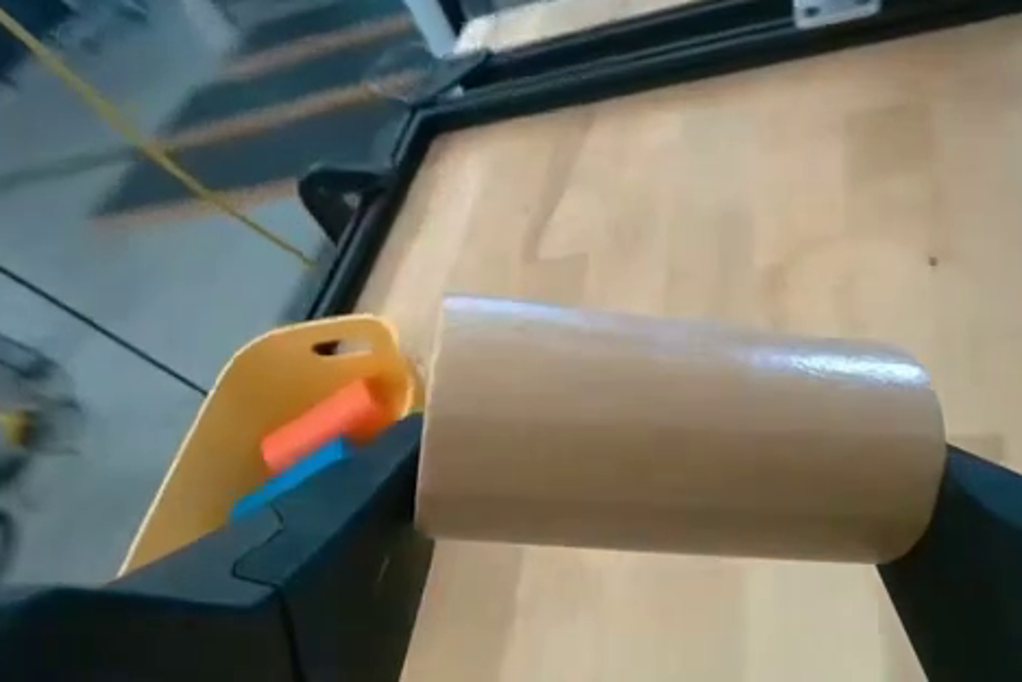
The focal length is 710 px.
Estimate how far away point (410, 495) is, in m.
0.087
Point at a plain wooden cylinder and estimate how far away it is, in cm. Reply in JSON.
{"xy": [637, 434], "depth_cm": 7.8}
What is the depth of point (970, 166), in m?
0.350
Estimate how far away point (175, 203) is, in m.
2.639
